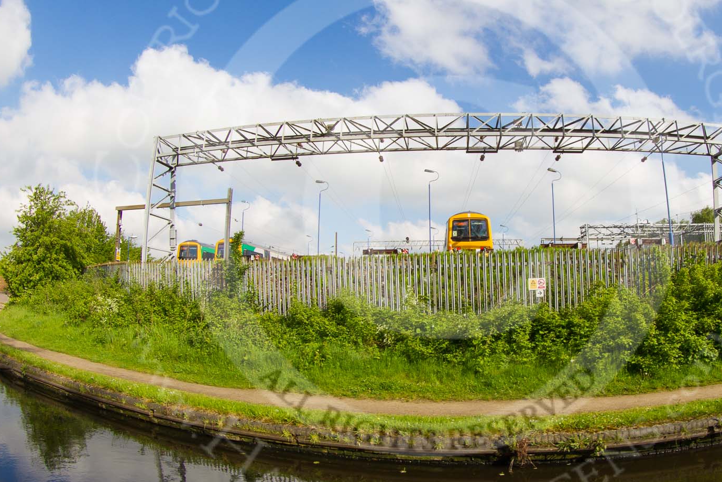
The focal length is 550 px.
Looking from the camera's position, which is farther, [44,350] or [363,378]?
[44,350]

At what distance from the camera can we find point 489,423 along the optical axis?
324 inches

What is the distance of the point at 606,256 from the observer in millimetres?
12098

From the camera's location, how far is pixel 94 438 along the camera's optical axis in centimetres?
1031

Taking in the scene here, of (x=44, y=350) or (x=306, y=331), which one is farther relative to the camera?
(x=44, y=350)

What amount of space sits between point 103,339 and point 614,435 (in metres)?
15.0

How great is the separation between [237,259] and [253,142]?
877cm

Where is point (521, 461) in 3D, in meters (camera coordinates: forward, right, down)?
(7.66, 2.26, 3.07)

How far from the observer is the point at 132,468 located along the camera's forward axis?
874 cm

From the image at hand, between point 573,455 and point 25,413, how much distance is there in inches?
426

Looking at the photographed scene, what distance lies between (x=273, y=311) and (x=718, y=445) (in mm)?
9939

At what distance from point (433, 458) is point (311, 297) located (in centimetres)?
657

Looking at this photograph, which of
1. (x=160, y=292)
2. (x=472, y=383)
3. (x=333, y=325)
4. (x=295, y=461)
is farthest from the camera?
(x=160, y=292)

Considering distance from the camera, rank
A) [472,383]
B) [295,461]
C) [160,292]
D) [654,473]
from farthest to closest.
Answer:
[160,292] → [472,383] → [295,461] → [654,473]

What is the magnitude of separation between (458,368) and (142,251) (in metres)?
17.9

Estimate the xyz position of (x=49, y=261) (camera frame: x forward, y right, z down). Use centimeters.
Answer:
(2622, -1352, 85)

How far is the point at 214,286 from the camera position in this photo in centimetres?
1616

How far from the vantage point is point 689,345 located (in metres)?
10.0

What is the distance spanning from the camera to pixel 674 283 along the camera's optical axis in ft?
38.8

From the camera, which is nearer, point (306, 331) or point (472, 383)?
point (472, 383)

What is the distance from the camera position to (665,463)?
24.3ft

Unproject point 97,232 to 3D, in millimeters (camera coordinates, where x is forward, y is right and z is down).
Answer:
(33592, -14857, -562)

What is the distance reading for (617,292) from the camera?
11410 mm
